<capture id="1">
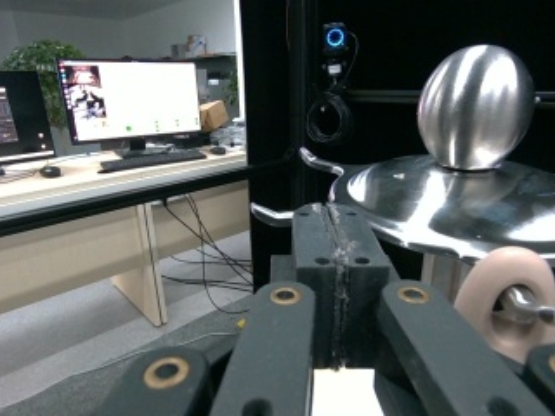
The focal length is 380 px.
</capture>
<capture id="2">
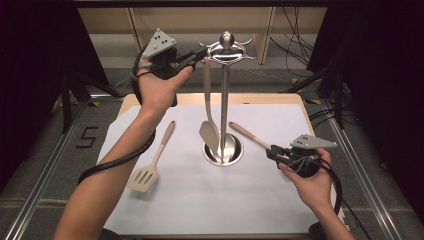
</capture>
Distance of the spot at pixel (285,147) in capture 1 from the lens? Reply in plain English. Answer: I'd say 1.38 m.
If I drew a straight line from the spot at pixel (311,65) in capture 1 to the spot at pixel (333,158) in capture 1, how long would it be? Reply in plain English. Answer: I get 0.35 m.
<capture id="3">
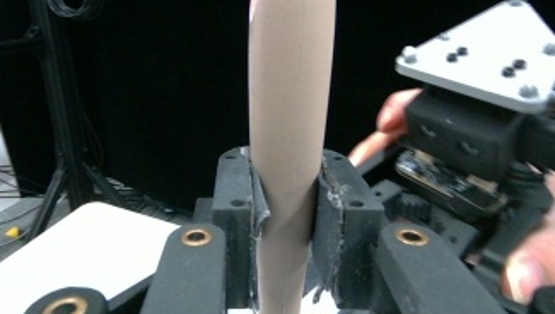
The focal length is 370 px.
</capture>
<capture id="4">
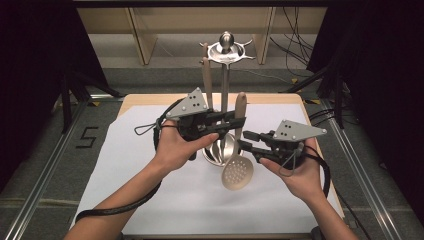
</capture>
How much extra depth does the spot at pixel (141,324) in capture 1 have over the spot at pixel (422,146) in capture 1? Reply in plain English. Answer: About 0.56 m further away.
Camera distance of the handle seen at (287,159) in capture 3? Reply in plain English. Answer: Roughly 0.09 m.
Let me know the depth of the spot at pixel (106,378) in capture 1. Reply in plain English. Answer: 1.40 m.
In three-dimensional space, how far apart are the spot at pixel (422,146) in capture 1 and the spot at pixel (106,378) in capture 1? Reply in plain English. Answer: I'd say 1.37 m.
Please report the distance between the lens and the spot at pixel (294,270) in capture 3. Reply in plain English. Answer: It's roughly 0.12 m from the lens.
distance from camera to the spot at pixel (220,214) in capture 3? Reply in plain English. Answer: Around 0.08 m.
